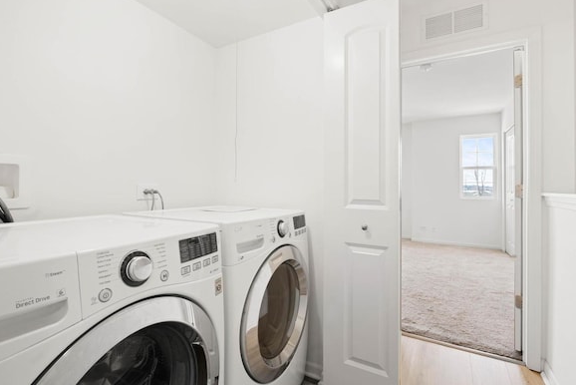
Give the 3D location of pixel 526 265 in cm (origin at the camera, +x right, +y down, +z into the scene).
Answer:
(145, 44, 180)

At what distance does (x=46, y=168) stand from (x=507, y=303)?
3.75 meters

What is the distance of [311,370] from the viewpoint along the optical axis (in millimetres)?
1730

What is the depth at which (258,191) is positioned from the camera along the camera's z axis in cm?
197

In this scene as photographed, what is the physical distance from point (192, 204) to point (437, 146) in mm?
5673

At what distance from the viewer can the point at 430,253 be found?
5051 millimetres

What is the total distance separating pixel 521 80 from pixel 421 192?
4653 mm

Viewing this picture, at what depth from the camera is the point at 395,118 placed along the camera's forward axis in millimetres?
1411

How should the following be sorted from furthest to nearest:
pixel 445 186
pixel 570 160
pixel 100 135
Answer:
1. pixel 445 186
2. pixel 570 160
3. pixel 100 135

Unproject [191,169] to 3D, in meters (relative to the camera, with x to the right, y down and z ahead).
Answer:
(-0.65, -0.16, 1.94)

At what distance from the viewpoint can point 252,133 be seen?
1.99m

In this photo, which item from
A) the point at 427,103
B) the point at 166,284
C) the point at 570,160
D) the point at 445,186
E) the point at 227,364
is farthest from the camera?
the point at 445,186

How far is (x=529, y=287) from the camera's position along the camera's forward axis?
1773 mm

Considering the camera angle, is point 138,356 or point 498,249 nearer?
point 138,356

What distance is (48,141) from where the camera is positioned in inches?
49.2

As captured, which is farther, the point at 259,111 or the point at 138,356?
the point at 259,111

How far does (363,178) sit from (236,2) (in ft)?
4.05

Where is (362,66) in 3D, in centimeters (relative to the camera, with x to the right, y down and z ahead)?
(38, -64, 148)

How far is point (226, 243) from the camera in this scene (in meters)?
1.05

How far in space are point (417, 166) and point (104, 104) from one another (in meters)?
6.12

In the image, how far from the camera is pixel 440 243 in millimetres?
5963

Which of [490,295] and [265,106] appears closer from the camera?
[265,106]

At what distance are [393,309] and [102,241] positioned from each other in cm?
127
